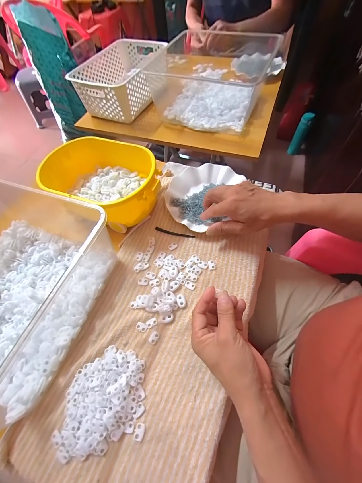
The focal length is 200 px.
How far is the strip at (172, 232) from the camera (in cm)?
42.2
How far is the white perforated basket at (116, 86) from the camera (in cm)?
67.2
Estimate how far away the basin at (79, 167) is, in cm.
43.5
